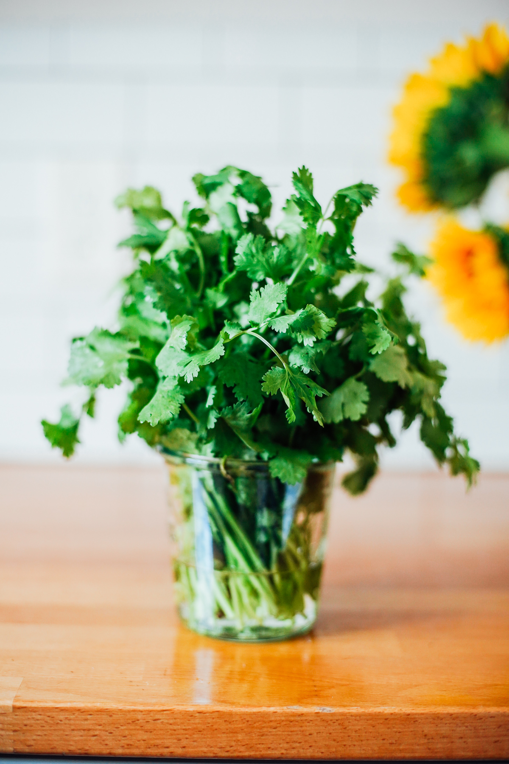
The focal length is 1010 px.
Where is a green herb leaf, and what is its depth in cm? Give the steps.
Pixel: (99, 359)
Edge pixels: (68, 374), (136, 342)
Apparent span = √((136 - 68)² + (374 - 342)²) = 75 px
True span ≈ 4.0 cm
Depth = focal length · true span / apparent span = 1010 · 4.0 / 75 = 53.9 cm
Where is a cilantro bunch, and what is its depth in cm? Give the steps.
Pixel: (262, 335)
Edge pixels: (125, 289), (476, 463)
Apparent span = √((476 - 125)² + (463 - 289)²) = 392 px
True span ≈ 20.8 cm
Depth = focal length · true span / apparent span = 1010 · 20.8 / 392 = 53.6 cm
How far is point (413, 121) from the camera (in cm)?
72.7
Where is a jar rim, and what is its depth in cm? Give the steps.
Pixel: (227, 462)
Edge pixels: (162, 455), (331, 467)
Apparent span = √((331 - 162)² + (467 - 455)²) = 169 px
True span ≈ 9.2 cm
Depth = focal length · true span / apparent span = 1010 · 9.2 / 169 = 55.0 cm
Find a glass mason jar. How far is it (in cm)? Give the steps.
Pixel: (247, 546)
Edge pixels: (227, 461), (269, 639)
Apparent span = √((269 - 227)² + (639 - 461)²) = 183 px
True span ≈ 10.1 cm
Depth = focal length · true span / apparent span = 1010 · 10.1 / 183 = 55.7 cm
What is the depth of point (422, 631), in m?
0.59
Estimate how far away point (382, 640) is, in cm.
57.3
